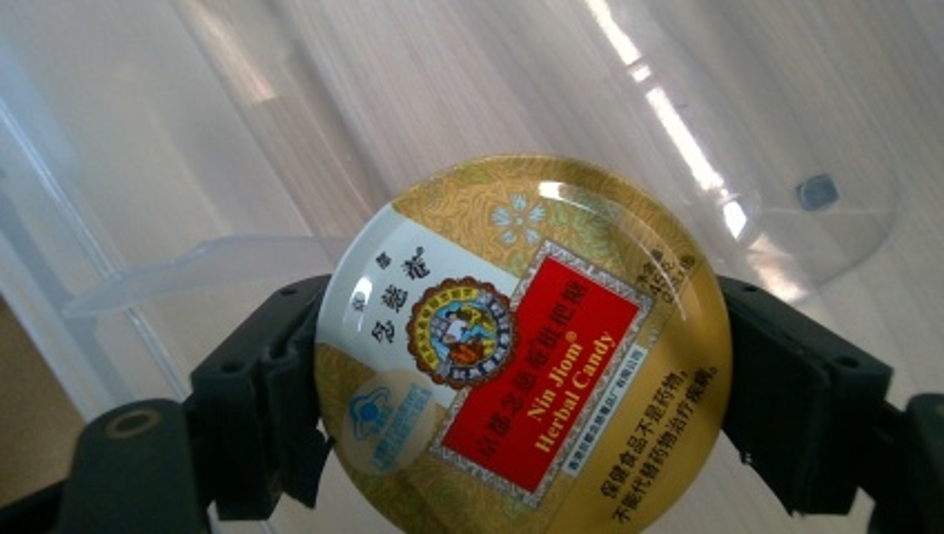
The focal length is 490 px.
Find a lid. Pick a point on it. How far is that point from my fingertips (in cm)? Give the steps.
Where the fingertips would meet: pixel (509, 295), depth ≈ 11.2 cm
Lid: pixel (522, 352), depth ≈ 7.2 cm
Forward = object depth − fingertip depth = 7.2 − 11.2 = -4.0 cm
Right of the fingertips ≈ -0.1 cm
Down from the fingertips ≈ 0.6 cm
Distance = √(forward² + right² + down²) = √((-4.0)² + (-0.1)² + 0.6²) = 4.0 cm
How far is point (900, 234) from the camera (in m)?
0.156
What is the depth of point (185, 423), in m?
0.059
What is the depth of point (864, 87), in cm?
15.3
